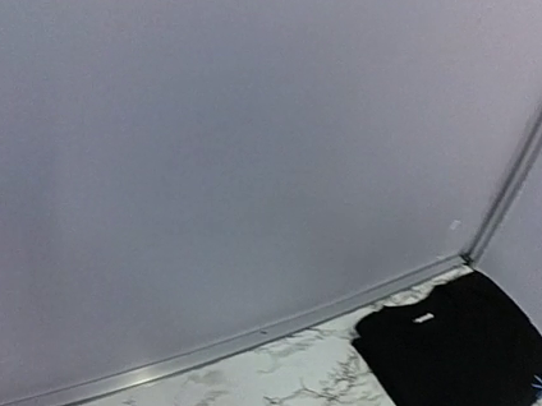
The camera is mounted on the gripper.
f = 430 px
Q1. What's the distance from my viewpoint to the spot at (x=256, y=227)?
A1. The estimated depth of the spot at (x=256, y=227) from the camera is 461mm.

Q2. Depth estimate for the spot at (x=504, y=59), please.
A2. The image puts the spot at (x=504, y=59) at a depth of 483mm.

Q3. Along the optical axis, what's the offset from the spot at (x=201, y=28) to the spot at (x=196, y=303)?
A3. The spot at (x=196, y=303) is farther from the camera than the spot at (x=201, y=28) by 189mm.

Q4. Relative to the camera, is the spot at (x=299, y=230) farther off than the spot at (x=435, y=1)? (yes/no)
A4. Yes.

Q5. depth of the spot at (x=495, y=38)
A5. The spot at (x=495, y=38) appears at a camera distance of 449mm.

Q6. Measure the spot at (x=504, y=59) to the spot at (x=495, y=38), straight line.
A6. The distance separating the spot at (x=504, y=59) and the spot at (x=495, y=38) is roughly 48mm.

